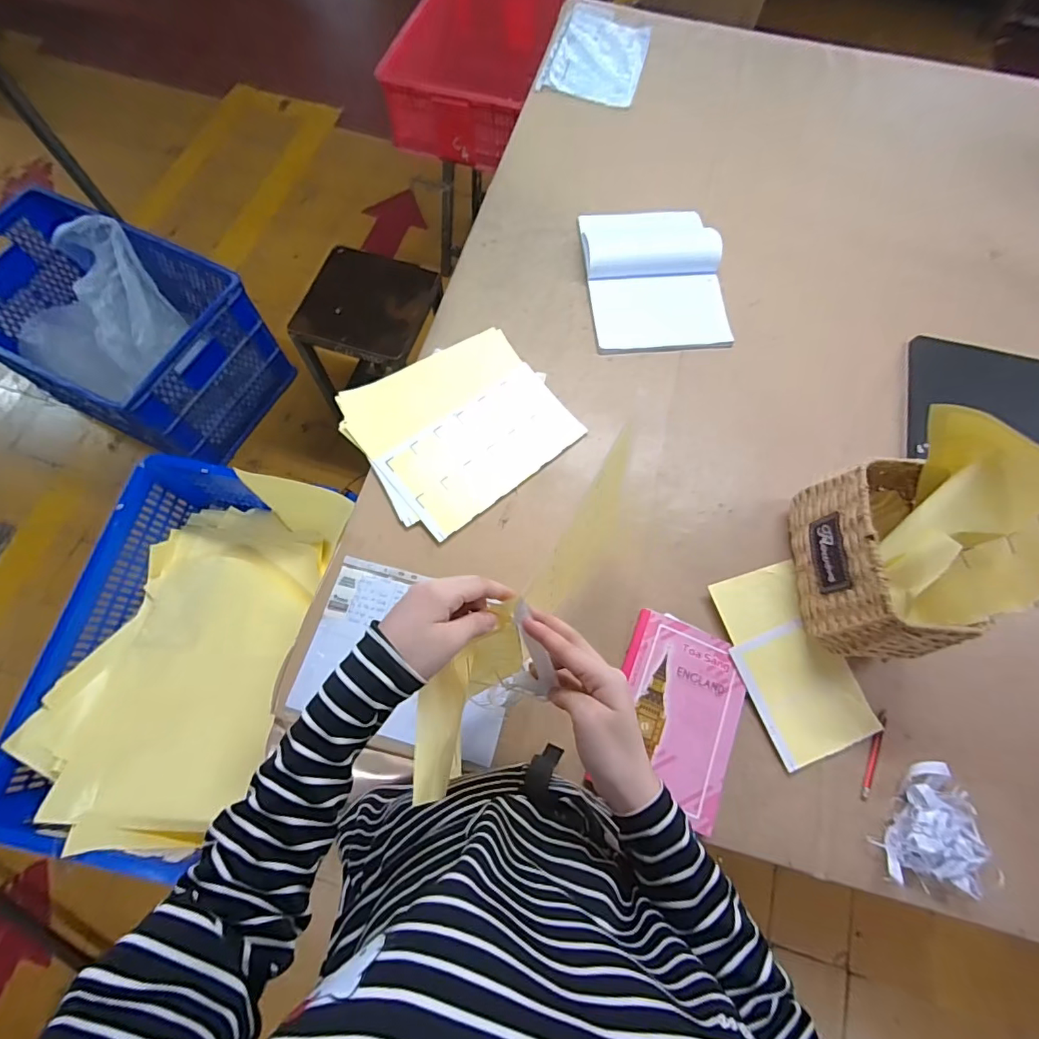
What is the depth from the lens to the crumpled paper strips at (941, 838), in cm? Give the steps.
Edges: (937, 760), (937, 885)
True size across the line of sight ≈ 16.6 cm
Apparent size = 885 - 760 = 125 px
Focal length ≈ 500 px
Distance = focal length · true size / apparent size = 500 · 16.6 / 125 = 66.4 cm
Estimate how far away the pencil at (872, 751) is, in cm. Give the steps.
Edges: (884, 711), (863, 800)
True size across the line of sight ≈ 12.9 cm
Apparent size = √((884 - 863)² + (800 - 711)²) = 91 px
Distance = focal length · true size / apparent size = 500 · 12.9 / 91 = 70.9 cm
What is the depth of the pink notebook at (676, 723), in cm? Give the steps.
Edges: (643, 609), (707, 836)
True size across the line of sight ≈ 33.2 cm
Apparent size = √((707 - 643)² + (836 - 609)²) = 236 px
Distance = focal length · true size / apparent size = 500 · 33.2 / 236 = 70.3 cm
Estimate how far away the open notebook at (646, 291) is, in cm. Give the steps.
Edges: (587, 284), (720, 284)
True size across the line of sight ≈ 26.1 cm
Apparent size = 720 - 587 = 133 px
Distance = focal length · true size / apparent size = 500 · 26.1 / 133 = 98.1 cm
